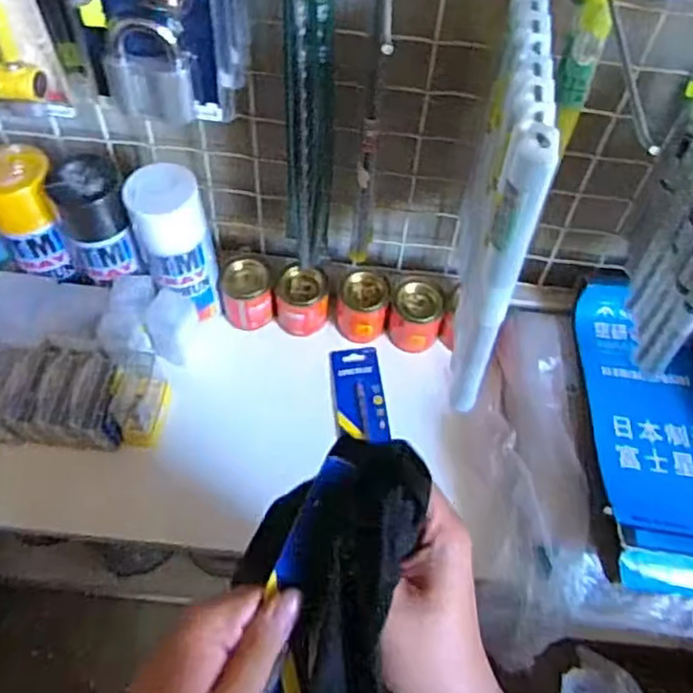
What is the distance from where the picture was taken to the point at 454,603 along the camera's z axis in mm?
398

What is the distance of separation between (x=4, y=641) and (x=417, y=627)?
0.653m

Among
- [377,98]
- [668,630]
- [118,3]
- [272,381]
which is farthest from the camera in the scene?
[272,381]

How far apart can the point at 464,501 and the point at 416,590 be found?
0.292 m

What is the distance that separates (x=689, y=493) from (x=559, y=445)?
0.115 metres

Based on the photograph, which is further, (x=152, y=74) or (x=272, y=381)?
(x=272, y=381)

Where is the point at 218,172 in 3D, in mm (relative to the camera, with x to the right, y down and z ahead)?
(-131, -183, 675)

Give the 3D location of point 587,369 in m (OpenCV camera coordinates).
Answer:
(0.241, 0.017, 0.672)

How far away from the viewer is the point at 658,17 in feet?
1.473

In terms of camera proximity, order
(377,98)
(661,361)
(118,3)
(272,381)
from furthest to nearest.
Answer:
(272,381) → (661,361) → (377,98) → (118,3)

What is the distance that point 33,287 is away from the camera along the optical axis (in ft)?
2.148

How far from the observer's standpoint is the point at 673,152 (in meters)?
0.518

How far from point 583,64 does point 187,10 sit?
0.270 metres

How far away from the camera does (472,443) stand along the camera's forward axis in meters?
0.670

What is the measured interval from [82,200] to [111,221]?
0.127 ft

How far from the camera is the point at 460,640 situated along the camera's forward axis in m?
0.396

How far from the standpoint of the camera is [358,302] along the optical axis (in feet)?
2.302

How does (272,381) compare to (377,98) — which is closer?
(377,98)

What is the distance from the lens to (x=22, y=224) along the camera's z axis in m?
0.603

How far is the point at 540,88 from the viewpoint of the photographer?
0.343 m

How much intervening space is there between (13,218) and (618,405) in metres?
0.582

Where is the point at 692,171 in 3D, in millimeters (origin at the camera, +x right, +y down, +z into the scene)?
(264, -134, 479)

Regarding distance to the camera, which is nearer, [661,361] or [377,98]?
[377,98]
